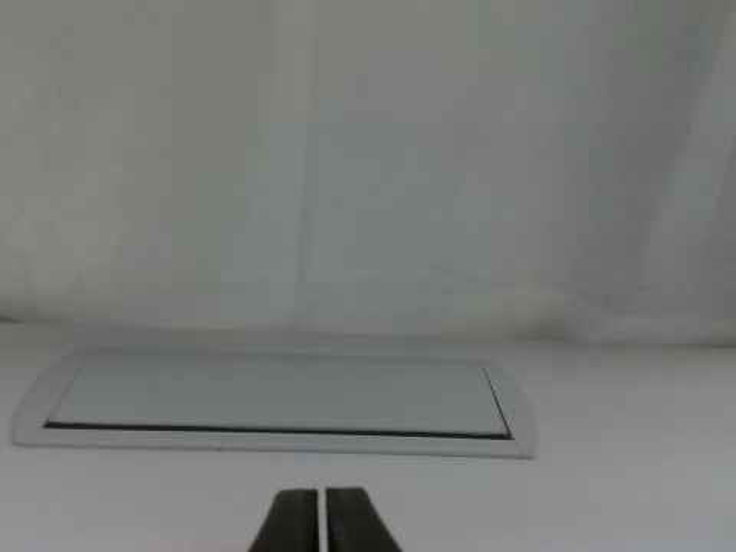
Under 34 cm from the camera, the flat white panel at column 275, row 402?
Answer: no
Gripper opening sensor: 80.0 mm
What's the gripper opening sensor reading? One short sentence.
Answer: The gripper opening sensor reads 80.0 mm.
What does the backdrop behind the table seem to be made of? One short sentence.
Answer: It looks like a pale sheet of fabric or plastic.
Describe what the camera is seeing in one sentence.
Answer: A white surface with a grey, round-ended flap cover set in it, a pale creased sheet behind, and two dark gripper fingertips at the bottom edge.
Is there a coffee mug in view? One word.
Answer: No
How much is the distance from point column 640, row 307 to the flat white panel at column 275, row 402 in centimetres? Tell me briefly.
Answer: Best guess: 31.1 cm.
